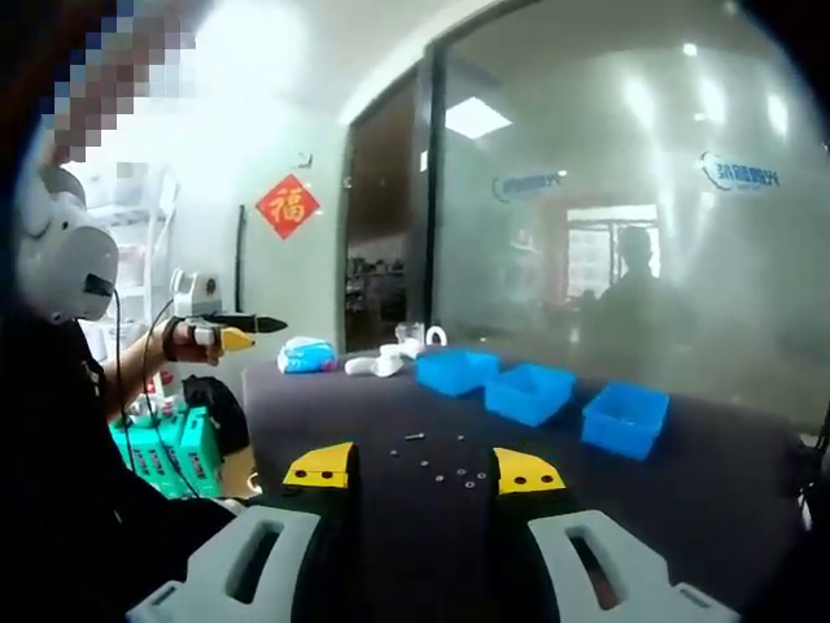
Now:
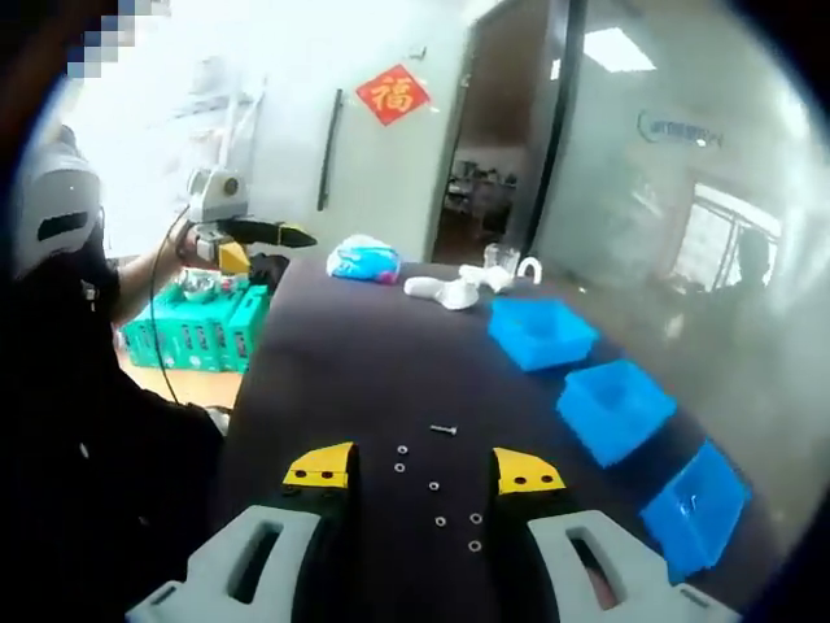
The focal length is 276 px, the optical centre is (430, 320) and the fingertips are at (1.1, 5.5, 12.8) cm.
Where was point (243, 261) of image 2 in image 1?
[246, 339]
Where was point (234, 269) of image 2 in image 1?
[238, 346]
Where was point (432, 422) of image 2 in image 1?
[405, 435]
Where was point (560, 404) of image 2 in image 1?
[488, 403]
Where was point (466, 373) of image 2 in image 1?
[413, 407]
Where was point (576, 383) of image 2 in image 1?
[492, 383]
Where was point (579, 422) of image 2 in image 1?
[506, 407]
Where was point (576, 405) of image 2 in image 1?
[498, 397]
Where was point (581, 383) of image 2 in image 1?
[497, 384]
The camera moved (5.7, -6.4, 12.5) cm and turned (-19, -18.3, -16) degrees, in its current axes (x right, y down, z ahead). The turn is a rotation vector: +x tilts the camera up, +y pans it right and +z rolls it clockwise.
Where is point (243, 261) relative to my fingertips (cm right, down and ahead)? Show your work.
In image 1: (246, 339)
Lens distortion: large, but it mostly cancels out here
Without the rotation = (246, 339) rotated by (19, 18.3, 16) degrees = (361, 214)
Parallax in x = 361 − 243 = 118 px
Pixels from centre = 361 − 430 = -69 px
Depth = (focal length × move right − pixels from centre × move ahead) ÷ parallax = (276 × 5.7 − (-69) × 12.5) ÷ 118 = (1573.2 − (-862.5)) ÷ 118 = 2435.7 ÷ 118 = 20.6 cm
Right of the camera ≈ -17.2 cm
Down from the camera ≈ -5.4 cm
From the fingertips = (right, down, depth) − fingertips = (-17.2, -5.4, 20.6) − (1.1, 5.5, 12.8) = (-18.3, -10.9, 7.8) cm
Between the fingers? no
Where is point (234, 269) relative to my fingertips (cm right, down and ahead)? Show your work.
In image 1: (238, 346)
Lens distortion: large, but it mostly cancels out here
Without the rotation = (238, 346) rotated by (19, 18.3, 16) degrees = (354, 219)
Parallax in x = 354 − 234 = 120 px
Pixels from centre = 354 − 430 = -76 px
Depth = (focal length × move right − pixels from centre × move ahead) ÷ parallax = (276 × 5.7 − (-76) × 12.5) ÷ 120 = (1573.2 − (-950)) ÷ 120 = 2523.2 ÷ 120 = 21.0 cm
Right of the camera ≈ -18.7 cm
Down from the camera ≈ -4.9 cm
From the fingertips = (right, down, depth) − fingertips = (-18.7, -4.9, 21.0) − (1.1, 5.5, 12.8) = (-19.8, -10.4, 8.2) cm
Between the fingers? no
